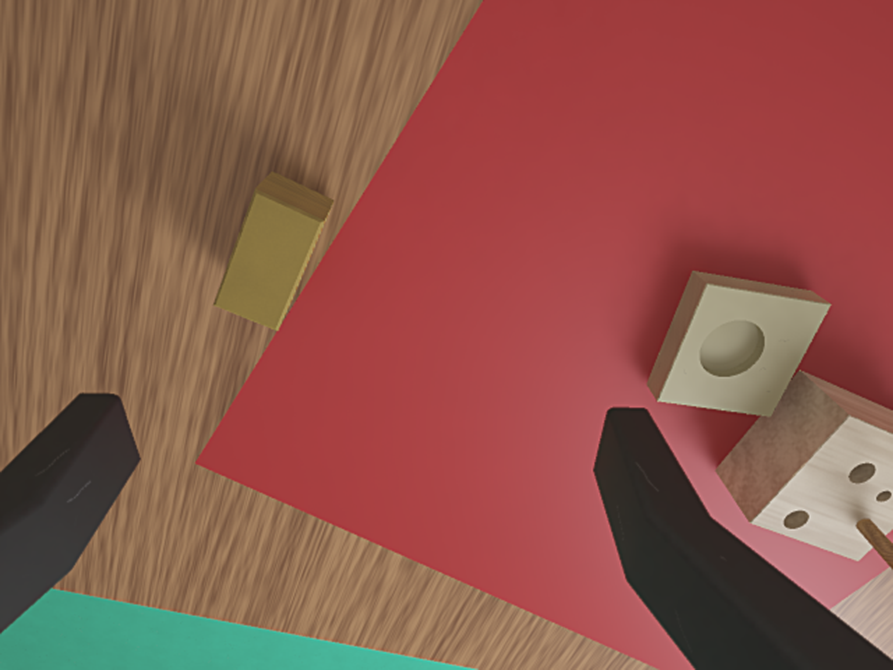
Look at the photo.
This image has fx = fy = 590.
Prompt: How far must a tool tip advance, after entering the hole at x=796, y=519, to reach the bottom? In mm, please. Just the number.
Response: 7

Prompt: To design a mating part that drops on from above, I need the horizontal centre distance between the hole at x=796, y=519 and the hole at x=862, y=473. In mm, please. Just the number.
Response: 40

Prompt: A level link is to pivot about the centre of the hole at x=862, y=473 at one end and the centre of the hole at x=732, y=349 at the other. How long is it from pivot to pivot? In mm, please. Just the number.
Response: 91

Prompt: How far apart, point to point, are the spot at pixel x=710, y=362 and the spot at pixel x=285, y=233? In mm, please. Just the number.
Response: 218

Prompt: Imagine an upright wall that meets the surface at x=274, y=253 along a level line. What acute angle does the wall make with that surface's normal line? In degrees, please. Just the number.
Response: 0

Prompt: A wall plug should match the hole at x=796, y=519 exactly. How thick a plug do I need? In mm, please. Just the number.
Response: 14

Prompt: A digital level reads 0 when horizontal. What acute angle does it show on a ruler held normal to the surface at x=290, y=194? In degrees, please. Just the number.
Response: 0

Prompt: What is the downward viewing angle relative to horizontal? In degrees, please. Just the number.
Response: 62

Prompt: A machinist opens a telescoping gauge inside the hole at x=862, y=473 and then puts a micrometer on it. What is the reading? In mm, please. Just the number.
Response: 14

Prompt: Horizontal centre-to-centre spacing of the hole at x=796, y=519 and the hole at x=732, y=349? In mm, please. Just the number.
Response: 101

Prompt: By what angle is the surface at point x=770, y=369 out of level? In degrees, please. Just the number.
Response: 0

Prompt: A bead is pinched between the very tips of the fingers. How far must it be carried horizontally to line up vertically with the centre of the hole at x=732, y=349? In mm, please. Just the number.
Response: 183

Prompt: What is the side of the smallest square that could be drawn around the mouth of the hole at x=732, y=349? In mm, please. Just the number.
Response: 32

